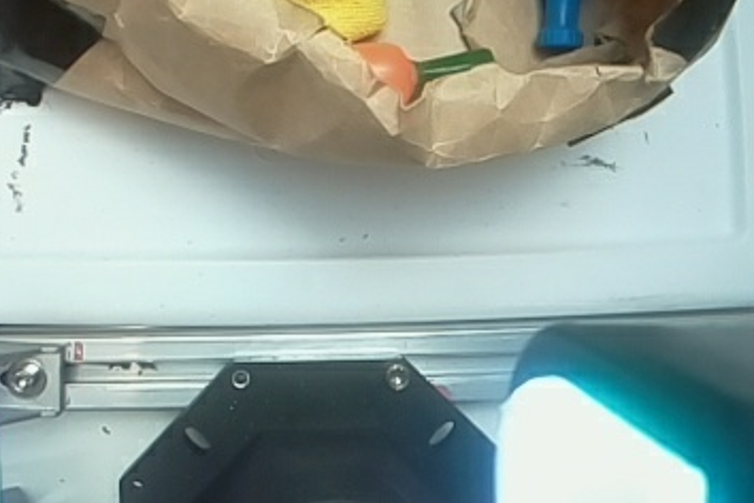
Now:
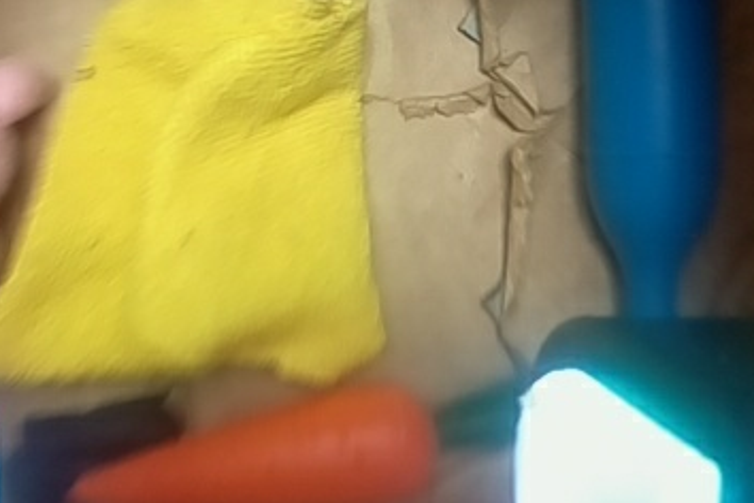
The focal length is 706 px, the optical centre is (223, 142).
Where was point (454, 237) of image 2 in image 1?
out of view
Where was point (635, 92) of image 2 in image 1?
out of view
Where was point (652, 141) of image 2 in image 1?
out of view
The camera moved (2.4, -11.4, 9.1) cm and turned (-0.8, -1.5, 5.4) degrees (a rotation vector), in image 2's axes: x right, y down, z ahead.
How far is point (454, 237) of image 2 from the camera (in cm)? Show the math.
In image 1: out of view, so can't triangulate
Depth by eye: about 20.2 cm
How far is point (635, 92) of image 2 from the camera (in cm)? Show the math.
In image 1: out of view, so can't triangulate
Depth by eye: about 17.9 cm
